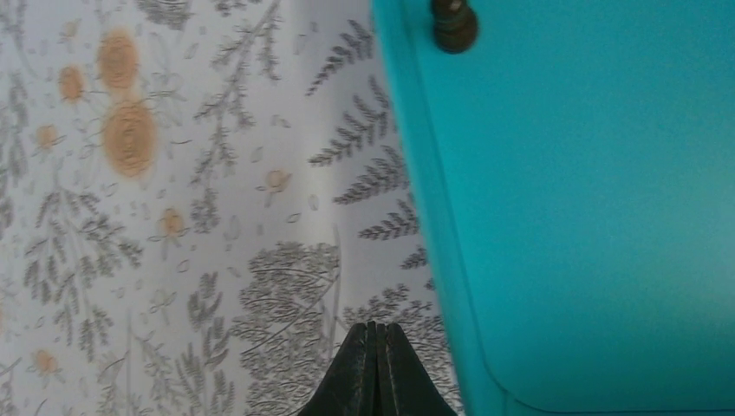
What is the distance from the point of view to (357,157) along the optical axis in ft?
0.500

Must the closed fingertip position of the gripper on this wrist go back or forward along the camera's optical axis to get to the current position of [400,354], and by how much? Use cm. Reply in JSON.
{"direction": "back", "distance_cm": 2.3}

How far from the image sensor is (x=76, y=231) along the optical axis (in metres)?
0.215

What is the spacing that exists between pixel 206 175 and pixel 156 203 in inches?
1.42

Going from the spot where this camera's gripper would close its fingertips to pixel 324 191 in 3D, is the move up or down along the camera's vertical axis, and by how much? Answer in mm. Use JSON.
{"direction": "up", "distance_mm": 41}

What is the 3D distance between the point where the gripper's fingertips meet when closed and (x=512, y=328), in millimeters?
65

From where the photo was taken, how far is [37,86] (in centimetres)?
22.0

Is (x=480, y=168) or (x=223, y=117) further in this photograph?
(x=223, y=117)

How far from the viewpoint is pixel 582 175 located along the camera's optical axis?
0.124m

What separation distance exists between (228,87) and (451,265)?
127 millimetres

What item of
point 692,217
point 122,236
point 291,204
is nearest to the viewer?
point 692,217

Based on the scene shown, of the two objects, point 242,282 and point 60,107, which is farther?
point 60,107

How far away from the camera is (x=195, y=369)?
0.619 feet

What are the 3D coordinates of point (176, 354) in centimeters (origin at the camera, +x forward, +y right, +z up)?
(19.3, -10.0, -7.7)

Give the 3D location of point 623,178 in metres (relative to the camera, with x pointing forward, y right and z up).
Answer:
(0.120, 0.082, 0.009)

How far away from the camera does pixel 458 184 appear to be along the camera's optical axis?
0.453ft

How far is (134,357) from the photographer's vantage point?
0.204m

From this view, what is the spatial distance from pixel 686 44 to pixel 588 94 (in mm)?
29

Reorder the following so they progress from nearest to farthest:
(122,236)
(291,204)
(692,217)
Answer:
(692,217) < (291,204) < (122,236)

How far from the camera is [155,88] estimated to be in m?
0.188

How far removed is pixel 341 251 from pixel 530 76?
0.097 meters

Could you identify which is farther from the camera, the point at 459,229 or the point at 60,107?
the point at 60,107

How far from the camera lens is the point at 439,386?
14.6 cm

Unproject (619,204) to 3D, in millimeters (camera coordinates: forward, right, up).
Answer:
(121, 82, 1)

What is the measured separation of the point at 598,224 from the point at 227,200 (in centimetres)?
15.2

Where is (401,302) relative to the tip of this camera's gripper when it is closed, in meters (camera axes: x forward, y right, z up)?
(0.054, 0.011, -0.003)

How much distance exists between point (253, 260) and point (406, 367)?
122 mm
